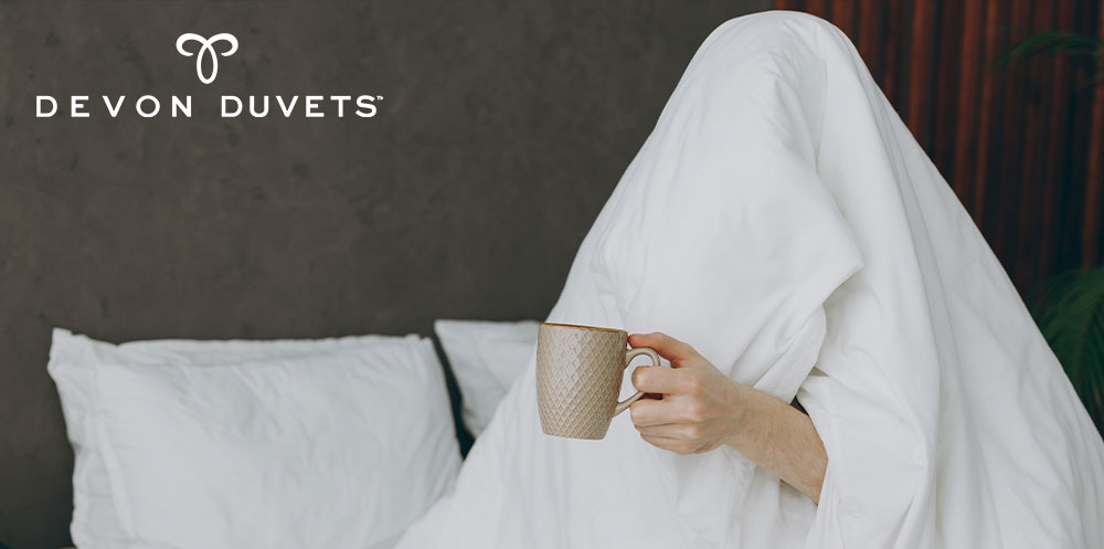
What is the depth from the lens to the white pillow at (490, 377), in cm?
197.4
